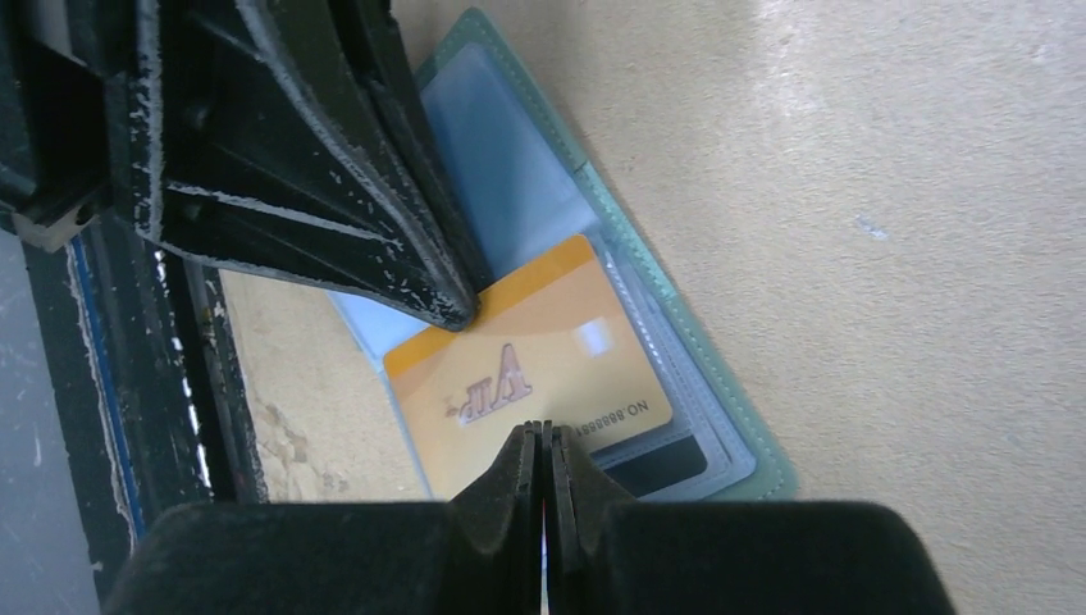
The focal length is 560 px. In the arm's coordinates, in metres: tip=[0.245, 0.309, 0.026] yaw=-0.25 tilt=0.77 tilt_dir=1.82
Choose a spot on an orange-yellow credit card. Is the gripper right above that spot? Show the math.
Orange-yellow credit card: at (548, 361)
Going straight down, the gripper lands at: (575, 429)
Error right in the picture: about -0.004 m
Error up in the picture: about 0.021 m
Picture right, in the arm's axes = (cos(yaw), sin(yaw)) = (cos(-0.25), sin(-0.25)) = (0.969, -0.247)
Picture up, in the arm's axes = (-sin(yaw), cos(yaw)) = (0.247, 0.969)
Move = error right * picture right + error up * picture up = -0.004 * (0.969, -0.247) + 0.021 * (0.247, 0.969) = (0.001, 0.021) m
New position = tip + move = (0.245, 0.309) + (0.001, 0.021) = (0.246, 0.330) m
Length of the move = sqrt(0.001^2 + 0.021^2) = 0.021 m
Lined up (within 0.02 m)? 0.021 >= 0.02, so no
